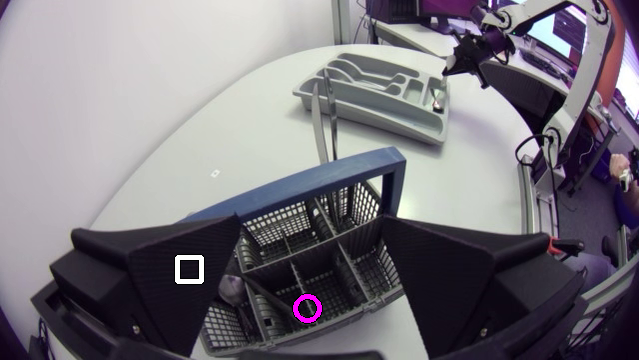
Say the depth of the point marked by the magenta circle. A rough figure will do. About 253 millimeters from the camera.
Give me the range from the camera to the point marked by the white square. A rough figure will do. About 60 millimeters.
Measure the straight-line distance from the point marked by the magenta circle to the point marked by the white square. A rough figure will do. Around 251 millimeters, point to point.
